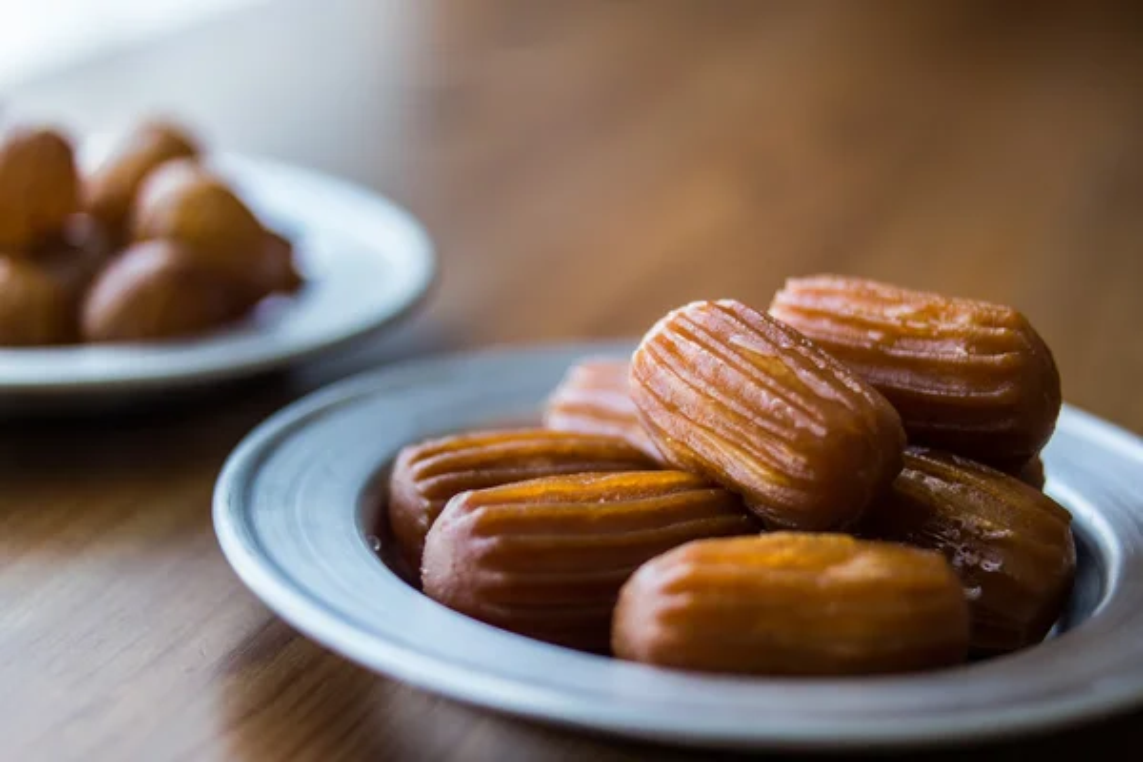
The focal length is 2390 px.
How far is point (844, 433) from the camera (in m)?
0.45
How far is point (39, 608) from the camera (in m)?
0.50
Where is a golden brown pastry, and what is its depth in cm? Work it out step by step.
Pixel: (795, 608)
Edge pixels: (616, 608), (966, 608)
Span in the image = 966 − 616 = 350 px
True span ≈ 6.2 cm
Distance = focal length × true span / span in the image = 2390 × 6.2 / 350 = 42.3 cm
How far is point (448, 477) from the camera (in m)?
0.50
